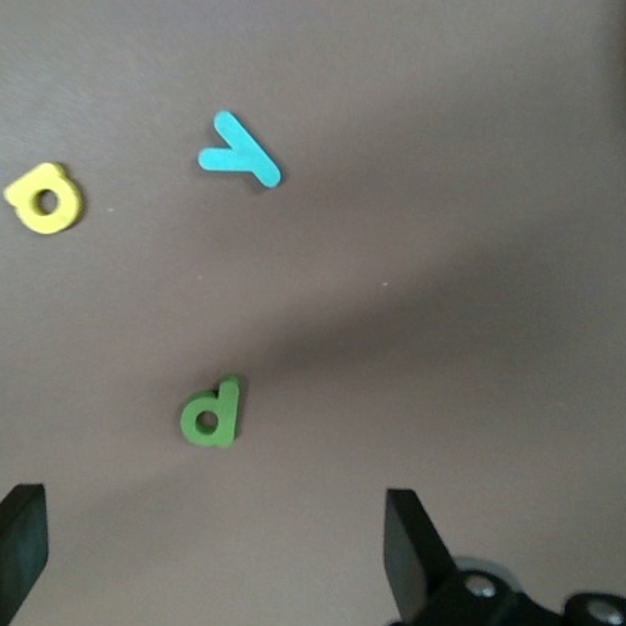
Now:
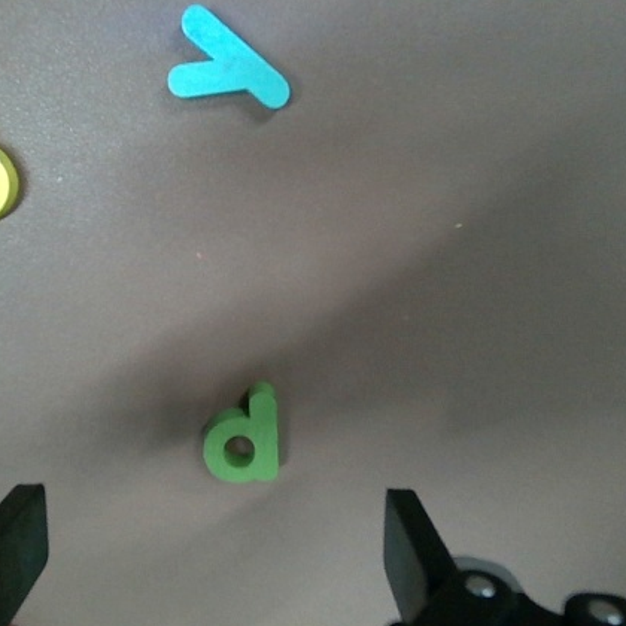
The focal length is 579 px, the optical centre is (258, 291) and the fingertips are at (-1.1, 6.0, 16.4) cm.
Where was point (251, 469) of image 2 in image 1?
[213, 437]
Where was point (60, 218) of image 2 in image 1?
[106, 236]
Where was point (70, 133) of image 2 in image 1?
[123, 179]
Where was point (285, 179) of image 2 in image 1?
[269, 234]
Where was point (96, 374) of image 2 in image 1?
[110, 352]
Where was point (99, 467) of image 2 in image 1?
[99, 421]
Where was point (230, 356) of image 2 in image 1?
[211, 352]
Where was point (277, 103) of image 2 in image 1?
[271, 184]
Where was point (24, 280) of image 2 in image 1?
[72, 276]
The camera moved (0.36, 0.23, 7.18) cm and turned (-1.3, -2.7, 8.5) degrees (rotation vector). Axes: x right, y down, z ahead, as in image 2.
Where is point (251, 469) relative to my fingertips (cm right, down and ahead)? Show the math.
In image 1: (213, 437)
Lens distortion: small
Corrected for the turn = (213, 437) rotated by (1.3, 2.7, -8.5) degrees = (261, 426)
Parallax in y = 426 - 469 = -43 px
Pixels from centre = 426 - 291 = 135 px
Depth = (focal length * move down - pixels from centre * move ahead) / parallax = (579 * 0.23 - 135 * 7.18) / (-43) = (133.17 - 969.3) / (-43) = -836.13 / (-43) = 19.4 cm
Right of the camera = (x - centre x) * depth / focal length = (251 - 258) * 19.4 / 579 = -0.2 cm
Down from the camera = (y - centre y) * depth / focal length = (469 - 291) * 19.4 / 579 = 6.0 cm
Offset = (right, down, depth) - fingertips = (-0.2, 6.0, 19.4) - (-1.1, 6.0, 16.4) = (0.9, 0.0, 3.0) cm
Between the fingers? no
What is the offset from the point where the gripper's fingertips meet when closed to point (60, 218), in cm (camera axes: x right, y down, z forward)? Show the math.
In image 1: (106, 236)
Lens distortion: small
Corrected for the turn = (106, 236) rotated by (1.3, 2.7, -8.5) degrees = (127, 244)
Parallax in x = 127 - 60 = 67 px
Pixels from centre = 127 - 258 = -131 px
Depth = (focal length * move right - pixels from centre * move ahead) / parallax = (579 * 0.36 - (-131) * 7.18) / 67 = (208.44 - (-940.58)) / 67 = 1149.02 / 67 = 17.1 cm
Right of the camera = (x - centre x) * depth / focal length = (60 - 258) * 17.1 / 579 = -5.8 cm
Down from the camera = (y - centre y) * depth / focal length = (218 - 291) * 17.1 / 579 = -2.2 cm
Offset = (right, down, depth) - fingertips = (-5.8, -2.2, 17.1) - (-1.1, 6.0, 16.4) = (-4.7, -8.2, 0.7) cm
Between the fingers? no
